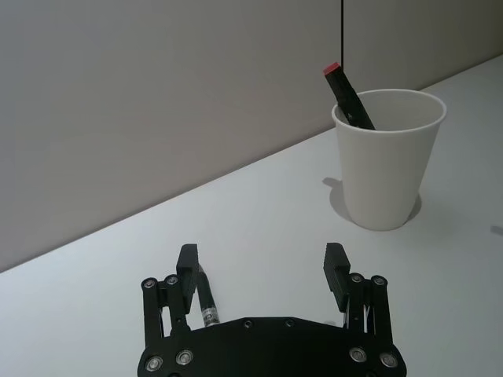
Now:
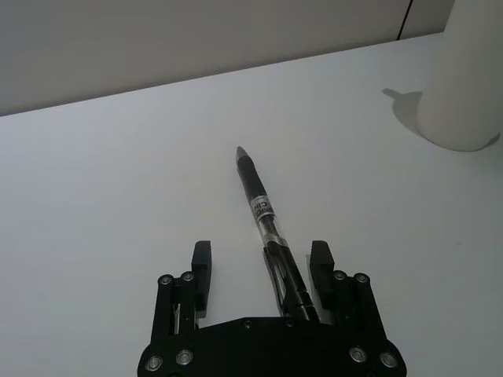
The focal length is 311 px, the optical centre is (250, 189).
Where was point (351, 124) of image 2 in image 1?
[293, 220]
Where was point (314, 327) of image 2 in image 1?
on the gripper
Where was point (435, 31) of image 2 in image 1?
hidden
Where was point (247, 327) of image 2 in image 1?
on the gripper
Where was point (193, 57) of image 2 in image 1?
[165, 184]
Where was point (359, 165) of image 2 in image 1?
[296, 260]
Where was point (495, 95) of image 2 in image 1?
[383, 190]
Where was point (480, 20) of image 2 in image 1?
[347, 145]
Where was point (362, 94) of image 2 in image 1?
[305, 188]
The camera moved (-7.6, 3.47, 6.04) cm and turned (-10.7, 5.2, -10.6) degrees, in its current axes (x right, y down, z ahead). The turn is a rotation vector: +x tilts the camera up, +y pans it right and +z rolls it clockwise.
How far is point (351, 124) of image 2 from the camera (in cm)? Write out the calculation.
In image 1: (293, 220)
Lens distortion: small
Corrected for the turn = (293, 220) rotated by (10.7, -5.2, 10.6) degrees = (263, 167)
Shift in x = 263 - 351 = -88 px
Pixels from centre = 263 - 250 = 13 px
Depth = (focal length · move right - pixels from centre · move ahead) / shift = (311 · (-7.6) - 13 · 6.04) / (-88) = (-2363.6 - 78.52) / (-88) = -2442.12 / (-88) = 27.8 cm
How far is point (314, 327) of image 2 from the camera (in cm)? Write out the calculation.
In image 1: it moves with the camera, so can't triangulate
Estimated depth ≈ 11.3 cm
